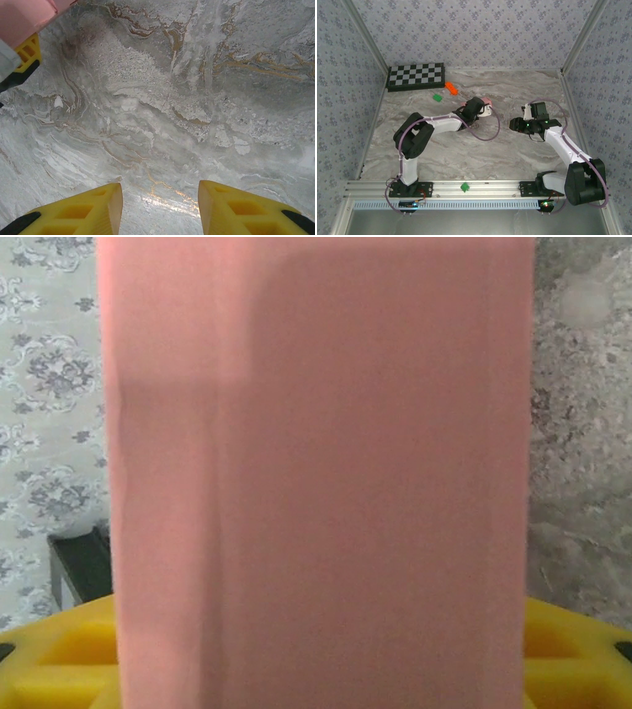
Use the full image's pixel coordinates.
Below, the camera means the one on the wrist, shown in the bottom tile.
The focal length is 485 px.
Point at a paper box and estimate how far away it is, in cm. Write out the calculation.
Location: (310, 428)
Opposite edges: (107, 414), (529, 414)
Span in pixels = 529 - 107 = 422 px
True span ≈ 4.0 cm
Depth = focal length · true span / span in pixels = 485 · 4.0 / 422 = 4.6 cm
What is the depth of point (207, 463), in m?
0.046
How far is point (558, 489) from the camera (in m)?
0.127
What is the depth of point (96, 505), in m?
0.453
